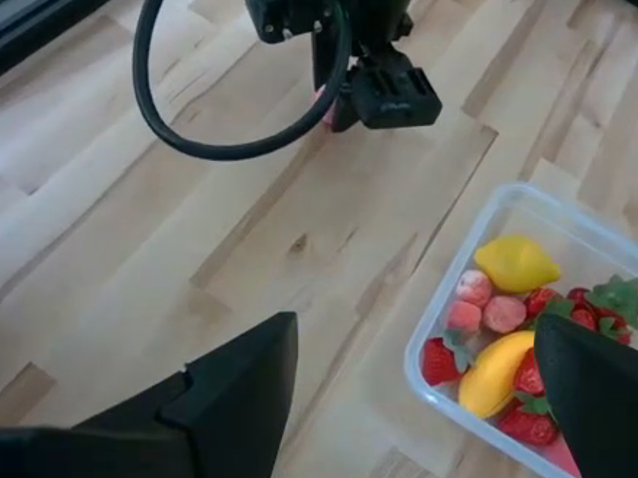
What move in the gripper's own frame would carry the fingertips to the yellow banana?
To get to the yellow banana: 7.0 cm to the right, 12.5 cm down and 16.2 cm forward.
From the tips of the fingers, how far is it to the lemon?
Approximately 25.0 cm.
